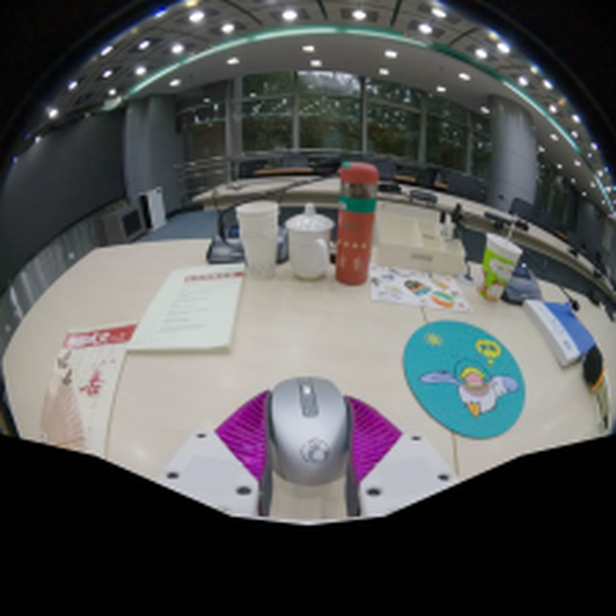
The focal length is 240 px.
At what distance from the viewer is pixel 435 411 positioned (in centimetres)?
23.1

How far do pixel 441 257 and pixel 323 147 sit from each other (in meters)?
4.840

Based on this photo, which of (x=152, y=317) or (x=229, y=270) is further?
(x=229, y=270)

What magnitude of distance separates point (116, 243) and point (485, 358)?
4.478 metres

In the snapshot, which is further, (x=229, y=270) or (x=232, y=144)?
(x=232, y=144)

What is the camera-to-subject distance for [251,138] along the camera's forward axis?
4080 millimetres

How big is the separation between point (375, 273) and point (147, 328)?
1.489 feet

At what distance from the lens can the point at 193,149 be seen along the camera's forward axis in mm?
4054

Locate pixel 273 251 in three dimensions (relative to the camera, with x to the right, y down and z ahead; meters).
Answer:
(-0.068, -0.108, 0.457)

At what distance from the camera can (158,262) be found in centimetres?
57.0

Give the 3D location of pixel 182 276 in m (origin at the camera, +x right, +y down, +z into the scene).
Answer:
(-0.275, -0.068, 0.474)

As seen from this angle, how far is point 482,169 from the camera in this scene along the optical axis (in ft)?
12.296

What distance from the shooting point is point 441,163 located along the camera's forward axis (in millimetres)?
3995

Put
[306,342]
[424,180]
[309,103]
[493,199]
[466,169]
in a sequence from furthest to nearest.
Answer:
[466,169], [309,103], [493,199], [424,180], [306,342]

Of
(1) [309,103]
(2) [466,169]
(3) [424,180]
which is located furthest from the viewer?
(2) [466,169]

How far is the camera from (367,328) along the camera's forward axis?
35.7cm

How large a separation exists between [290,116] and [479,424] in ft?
17.823

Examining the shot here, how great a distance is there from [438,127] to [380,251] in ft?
18.069

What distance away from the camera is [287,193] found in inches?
58.16

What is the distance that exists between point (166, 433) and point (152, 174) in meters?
4.973

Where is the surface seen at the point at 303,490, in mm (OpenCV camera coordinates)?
(-4, 167, 171)

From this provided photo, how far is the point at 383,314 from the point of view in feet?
1.264
